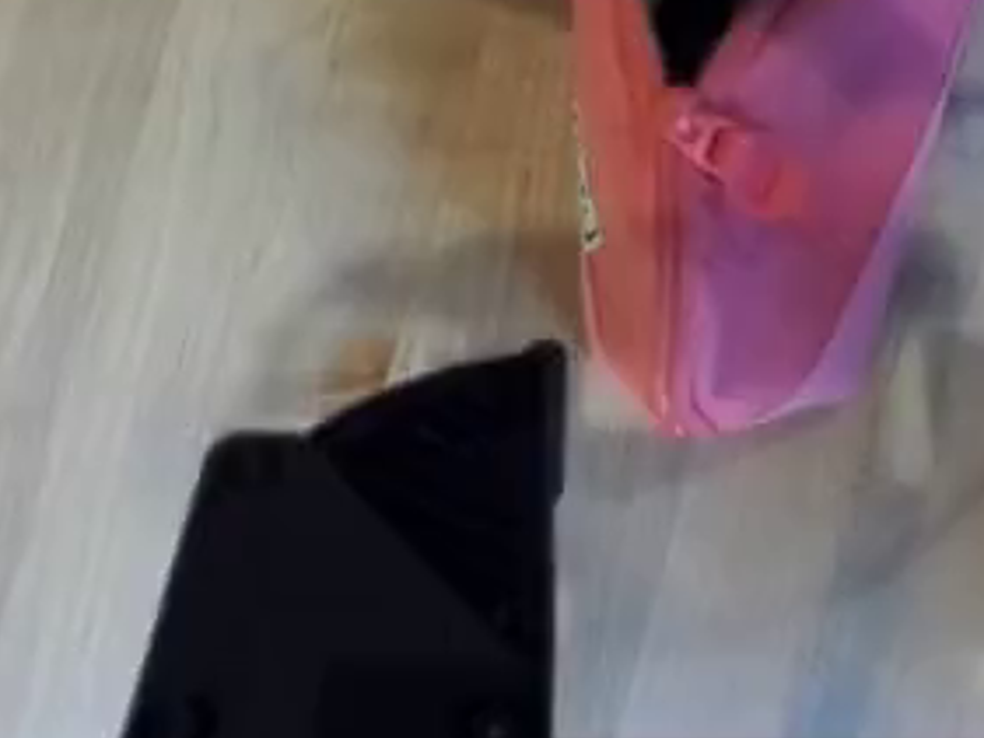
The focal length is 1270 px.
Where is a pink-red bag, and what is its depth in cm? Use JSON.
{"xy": [754, 169], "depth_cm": 28.9}
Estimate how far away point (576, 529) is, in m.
0.367
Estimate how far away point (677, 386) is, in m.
0.310
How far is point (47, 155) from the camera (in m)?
0.382
